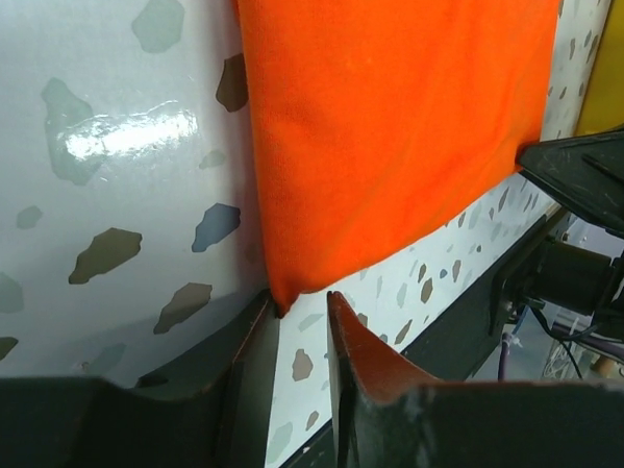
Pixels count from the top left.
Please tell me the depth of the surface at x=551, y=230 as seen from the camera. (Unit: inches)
Approximately 16.6 inches.

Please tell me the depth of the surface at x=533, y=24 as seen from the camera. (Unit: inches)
Approximately 8.5 inches.

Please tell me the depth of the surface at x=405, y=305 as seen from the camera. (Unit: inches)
Approximately 9.6 inches.

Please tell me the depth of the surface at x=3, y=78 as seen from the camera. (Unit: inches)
Approximately 3.1 inches.

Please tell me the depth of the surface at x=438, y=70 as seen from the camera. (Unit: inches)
Approximately 6.5 inches.

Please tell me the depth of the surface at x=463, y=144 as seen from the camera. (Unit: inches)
Approximately 8.0 inches.

